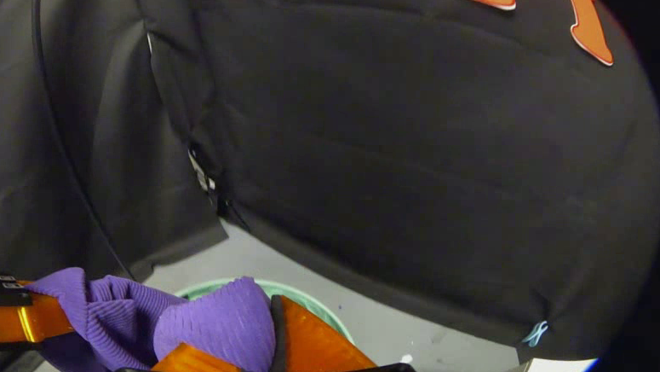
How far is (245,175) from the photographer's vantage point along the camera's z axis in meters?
0.924

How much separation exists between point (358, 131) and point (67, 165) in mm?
665

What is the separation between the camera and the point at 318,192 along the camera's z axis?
0.837 meters

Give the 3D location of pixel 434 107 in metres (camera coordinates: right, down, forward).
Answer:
(0.238, -0.187, 0.551)

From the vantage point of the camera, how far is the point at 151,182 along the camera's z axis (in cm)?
89.7

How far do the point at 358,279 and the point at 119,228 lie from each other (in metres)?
0.959

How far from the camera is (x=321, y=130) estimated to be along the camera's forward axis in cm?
70.1

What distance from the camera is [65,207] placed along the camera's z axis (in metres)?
0.582

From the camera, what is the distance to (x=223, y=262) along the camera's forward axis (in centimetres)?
99.6

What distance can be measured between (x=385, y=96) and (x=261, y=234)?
783 mm

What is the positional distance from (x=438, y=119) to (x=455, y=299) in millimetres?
715

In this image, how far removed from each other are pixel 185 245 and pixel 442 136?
1.027 metres

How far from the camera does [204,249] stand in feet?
3.349

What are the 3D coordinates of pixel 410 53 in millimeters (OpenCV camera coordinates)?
(186, -302, 493)

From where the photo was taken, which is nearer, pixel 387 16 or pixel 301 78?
pixel 387 16

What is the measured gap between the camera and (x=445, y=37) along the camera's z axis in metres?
0.439

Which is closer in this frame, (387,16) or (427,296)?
(387,16)

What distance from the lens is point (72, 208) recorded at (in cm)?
60.9

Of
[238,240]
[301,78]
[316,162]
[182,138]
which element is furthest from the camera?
[238,240]

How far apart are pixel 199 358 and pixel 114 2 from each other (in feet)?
3.490

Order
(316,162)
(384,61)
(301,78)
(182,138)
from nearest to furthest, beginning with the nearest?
(384,61), (301,78), (316,162), (182,138)

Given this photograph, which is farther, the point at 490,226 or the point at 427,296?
the point at 427,296

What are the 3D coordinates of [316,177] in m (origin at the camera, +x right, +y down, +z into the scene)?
(-0.039, -0.030, 0.804)
